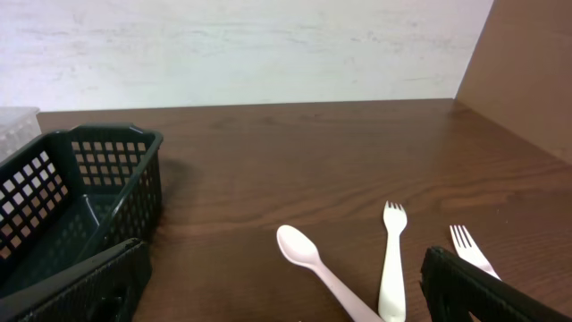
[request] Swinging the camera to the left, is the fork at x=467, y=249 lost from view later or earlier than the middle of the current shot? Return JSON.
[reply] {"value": "earlier"}
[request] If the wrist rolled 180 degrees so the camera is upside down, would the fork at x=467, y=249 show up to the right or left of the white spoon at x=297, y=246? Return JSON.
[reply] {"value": "left"}
